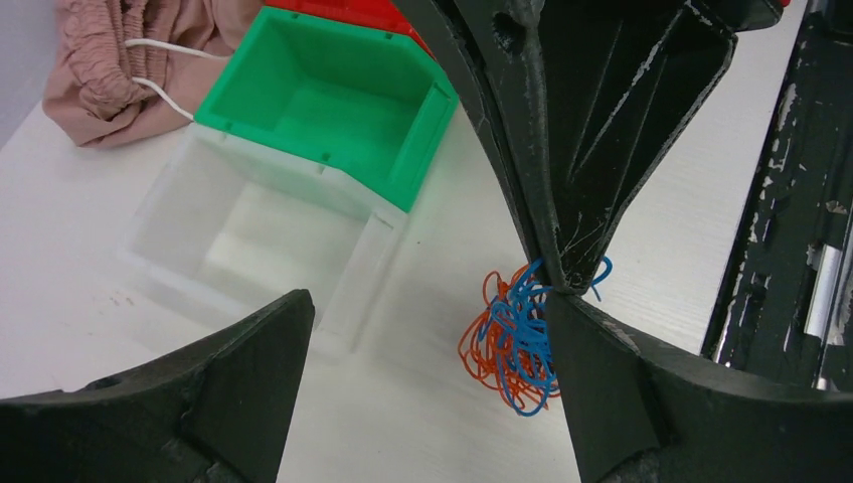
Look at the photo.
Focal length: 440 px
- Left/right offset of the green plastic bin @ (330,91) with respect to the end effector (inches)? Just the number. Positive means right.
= -3.8
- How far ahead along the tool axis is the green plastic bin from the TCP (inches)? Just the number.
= 11.9
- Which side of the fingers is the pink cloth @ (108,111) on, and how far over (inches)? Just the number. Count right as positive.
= -12.0
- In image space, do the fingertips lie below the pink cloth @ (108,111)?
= yes
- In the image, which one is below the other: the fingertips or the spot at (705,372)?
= the spot at (705,372)
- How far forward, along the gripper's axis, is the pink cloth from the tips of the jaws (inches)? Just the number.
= 10.9
